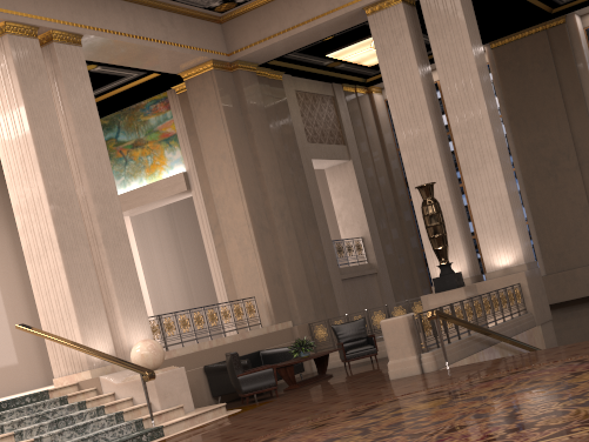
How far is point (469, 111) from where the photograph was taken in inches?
743

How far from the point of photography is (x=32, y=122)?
15.3 metres

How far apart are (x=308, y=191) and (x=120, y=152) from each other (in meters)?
4.15

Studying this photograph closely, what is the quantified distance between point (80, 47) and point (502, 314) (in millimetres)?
8041

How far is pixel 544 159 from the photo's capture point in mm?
24984

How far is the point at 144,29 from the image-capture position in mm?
18425

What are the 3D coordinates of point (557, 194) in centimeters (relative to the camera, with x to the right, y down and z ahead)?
(610, -57, 2487)

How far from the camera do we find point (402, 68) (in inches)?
764

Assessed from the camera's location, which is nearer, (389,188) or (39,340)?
(39,340)

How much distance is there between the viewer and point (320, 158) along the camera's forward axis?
934 inches

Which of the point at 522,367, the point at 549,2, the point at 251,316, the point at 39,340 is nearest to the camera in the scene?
the point at 522,367

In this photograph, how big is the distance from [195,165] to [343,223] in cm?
510

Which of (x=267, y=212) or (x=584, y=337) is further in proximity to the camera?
(x=584, y=337)

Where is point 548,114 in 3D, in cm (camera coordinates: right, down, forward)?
(585, -241, 2493)

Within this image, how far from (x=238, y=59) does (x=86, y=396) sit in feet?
28.5

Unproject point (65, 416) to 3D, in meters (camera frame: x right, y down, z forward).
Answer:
(-2.99, 2.54, 13.17)

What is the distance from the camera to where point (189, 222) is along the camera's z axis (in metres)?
28.8

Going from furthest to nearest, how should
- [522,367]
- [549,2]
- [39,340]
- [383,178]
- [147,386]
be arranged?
[383,178]
[549,2]
[39,340]
[147,386]
[522,367]

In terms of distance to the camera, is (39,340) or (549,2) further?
(549,2)

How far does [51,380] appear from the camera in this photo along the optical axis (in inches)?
875

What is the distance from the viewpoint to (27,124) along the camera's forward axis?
49.9 ft

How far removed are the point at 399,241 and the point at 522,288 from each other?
8.25m

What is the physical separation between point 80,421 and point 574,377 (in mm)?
6789
